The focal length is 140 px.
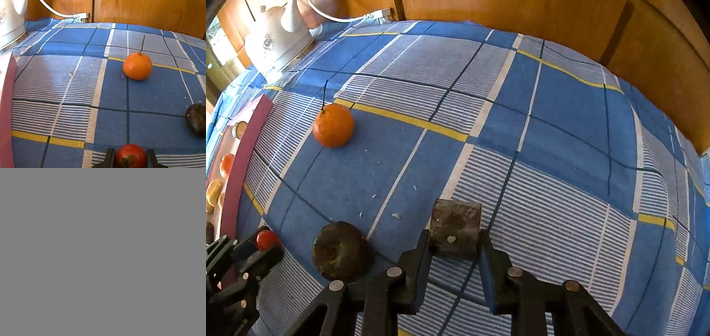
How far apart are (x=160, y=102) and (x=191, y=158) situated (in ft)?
0.264

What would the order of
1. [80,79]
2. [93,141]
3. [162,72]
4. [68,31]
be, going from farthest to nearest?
[68,31] > [162,72] > [80,79] > [93,141]

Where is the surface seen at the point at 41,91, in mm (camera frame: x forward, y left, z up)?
(175, 82, -7)

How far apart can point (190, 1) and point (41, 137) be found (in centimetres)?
51.0

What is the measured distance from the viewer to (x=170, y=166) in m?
0.103

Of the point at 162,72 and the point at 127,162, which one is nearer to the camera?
the point at 127,162

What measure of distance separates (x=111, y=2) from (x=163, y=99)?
1.174ft

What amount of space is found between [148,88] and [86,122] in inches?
3.83

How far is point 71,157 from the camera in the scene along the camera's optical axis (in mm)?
112

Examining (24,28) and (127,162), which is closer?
(127,162)

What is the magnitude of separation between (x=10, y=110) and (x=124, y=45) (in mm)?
234

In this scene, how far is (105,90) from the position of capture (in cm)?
18.1

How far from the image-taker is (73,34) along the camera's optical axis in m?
0.322

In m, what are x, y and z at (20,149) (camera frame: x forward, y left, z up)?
(0.114, 0.086, -0.058)

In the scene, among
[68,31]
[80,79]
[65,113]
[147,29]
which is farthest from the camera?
[147,29]

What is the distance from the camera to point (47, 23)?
42.4 cm

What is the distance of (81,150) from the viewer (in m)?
0.118

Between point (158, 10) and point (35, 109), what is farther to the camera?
point (158, 10)

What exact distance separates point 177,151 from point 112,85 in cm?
11.7

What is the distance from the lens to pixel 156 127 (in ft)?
0.458

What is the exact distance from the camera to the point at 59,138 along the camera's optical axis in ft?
0.417

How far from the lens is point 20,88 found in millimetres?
182

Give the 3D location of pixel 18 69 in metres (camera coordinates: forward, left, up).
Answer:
(0.219, 0.150, 0.033)
